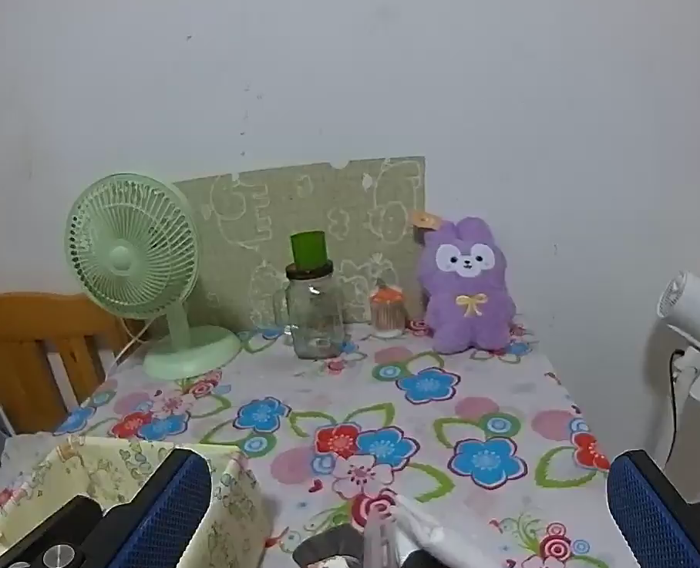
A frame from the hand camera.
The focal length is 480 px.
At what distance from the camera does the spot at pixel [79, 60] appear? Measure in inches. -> approximately 29.2 in
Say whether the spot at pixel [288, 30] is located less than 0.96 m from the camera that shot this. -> yep
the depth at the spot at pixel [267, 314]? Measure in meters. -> approximately 0.865 m
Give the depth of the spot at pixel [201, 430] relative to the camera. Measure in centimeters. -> approximately 56.3 cm
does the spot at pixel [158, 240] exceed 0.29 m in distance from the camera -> yep
